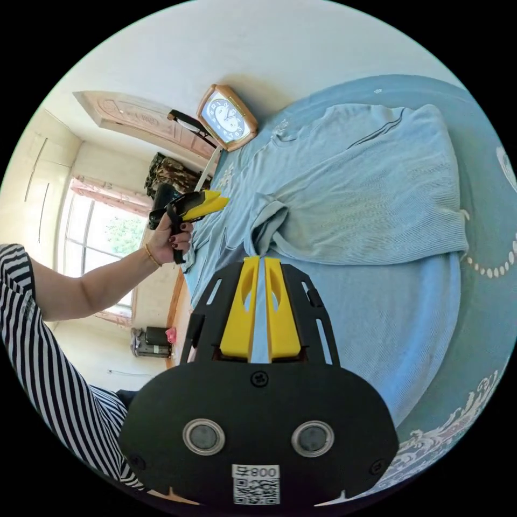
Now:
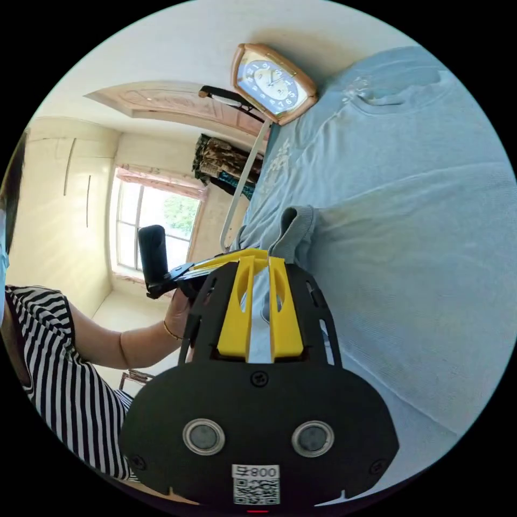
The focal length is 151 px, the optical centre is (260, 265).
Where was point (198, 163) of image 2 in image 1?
[152, 180]
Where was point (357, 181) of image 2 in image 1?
[265, 183]
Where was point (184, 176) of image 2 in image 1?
[135, 193]
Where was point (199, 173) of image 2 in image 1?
[151, 190]
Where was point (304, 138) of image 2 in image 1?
[243, 162]
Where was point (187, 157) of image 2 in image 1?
[140, 175]
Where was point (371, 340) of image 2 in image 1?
[273, 237]
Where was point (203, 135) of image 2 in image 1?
[159, 154]
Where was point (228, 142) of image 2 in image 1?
[180, 162]
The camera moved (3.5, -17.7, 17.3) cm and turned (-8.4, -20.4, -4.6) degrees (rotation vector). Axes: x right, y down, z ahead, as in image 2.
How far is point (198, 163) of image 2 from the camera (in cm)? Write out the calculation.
In image 1: (152, 180)
Lens distortion: too large to triangulate
Depth by eye ~ 182.9 cm
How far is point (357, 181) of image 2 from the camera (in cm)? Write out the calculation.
In image 1: (265, 183)
Lens distortion: too large to triangulate
Depth by eye ~ 17.4 cm
